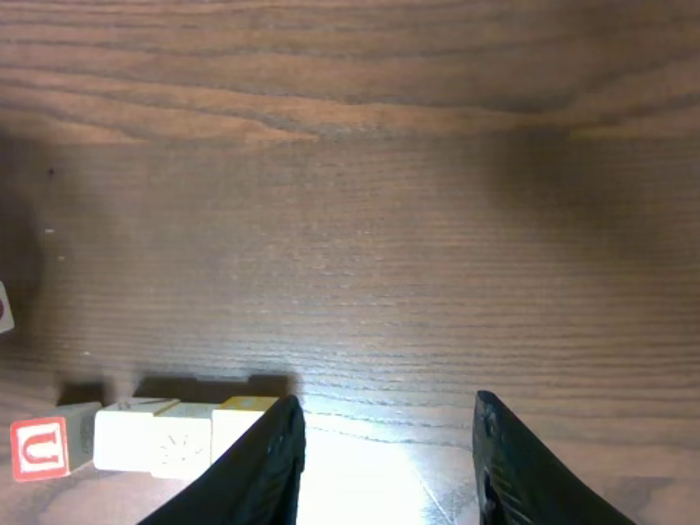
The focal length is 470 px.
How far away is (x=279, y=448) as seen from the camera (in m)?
0.074

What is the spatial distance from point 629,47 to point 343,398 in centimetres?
24.7

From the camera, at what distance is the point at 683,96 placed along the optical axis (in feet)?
0.791

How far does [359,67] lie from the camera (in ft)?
0.875

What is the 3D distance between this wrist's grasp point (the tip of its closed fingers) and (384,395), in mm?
167

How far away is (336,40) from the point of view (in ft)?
0.884

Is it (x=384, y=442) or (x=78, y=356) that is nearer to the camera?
(x=384, y=442)

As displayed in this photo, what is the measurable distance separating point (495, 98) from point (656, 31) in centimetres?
9.4

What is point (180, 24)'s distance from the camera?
0.930 feet

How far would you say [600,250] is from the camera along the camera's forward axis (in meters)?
0.244

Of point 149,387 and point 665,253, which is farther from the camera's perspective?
point 149,387

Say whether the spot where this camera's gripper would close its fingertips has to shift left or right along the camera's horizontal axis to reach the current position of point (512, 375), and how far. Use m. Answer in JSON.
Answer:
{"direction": "right", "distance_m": 0.081}

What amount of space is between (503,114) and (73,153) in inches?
9.88

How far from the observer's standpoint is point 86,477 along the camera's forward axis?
11.00 inches

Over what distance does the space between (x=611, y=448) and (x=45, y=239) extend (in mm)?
339

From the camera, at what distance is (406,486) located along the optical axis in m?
0.253

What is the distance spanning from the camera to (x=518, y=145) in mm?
252

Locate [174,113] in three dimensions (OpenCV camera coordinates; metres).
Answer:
(-0.102, -0.087, 0.281)

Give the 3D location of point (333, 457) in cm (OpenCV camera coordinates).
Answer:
(-0.9, 10.6, 26.0)

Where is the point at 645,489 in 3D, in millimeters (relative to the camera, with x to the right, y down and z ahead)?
(154, 118, 236)

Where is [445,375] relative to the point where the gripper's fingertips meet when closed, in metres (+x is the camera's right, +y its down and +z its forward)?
(0.046, 0.027, 0.158)

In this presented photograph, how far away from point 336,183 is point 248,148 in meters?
0.055

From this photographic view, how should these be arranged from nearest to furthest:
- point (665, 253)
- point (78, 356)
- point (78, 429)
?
point (665, 253) → point (78, 429) → point (78, 356)

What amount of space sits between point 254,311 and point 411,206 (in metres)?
0.106

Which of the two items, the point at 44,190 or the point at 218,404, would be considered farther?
the point at 44,190

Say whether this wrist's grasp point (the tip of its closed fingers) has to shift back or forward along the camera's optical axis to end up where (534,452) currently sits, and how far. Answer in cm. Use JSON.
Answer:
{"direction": "back", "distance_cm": 2.5}

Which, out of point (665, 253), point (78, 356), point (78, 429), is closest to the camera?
point (665, 253)
